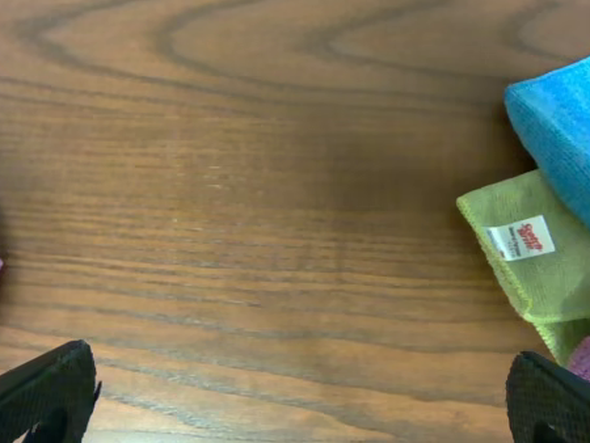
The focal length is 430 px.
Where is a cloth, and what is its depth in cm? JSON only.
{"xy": [569, 286], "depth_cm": 23.3}
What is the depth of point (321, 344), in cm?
24.2
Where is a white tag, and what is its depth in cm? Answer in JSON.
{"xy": [522, 241], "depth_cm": 23.7}
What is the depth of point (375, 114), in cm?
27.6
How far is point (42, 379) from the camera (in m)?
0.077
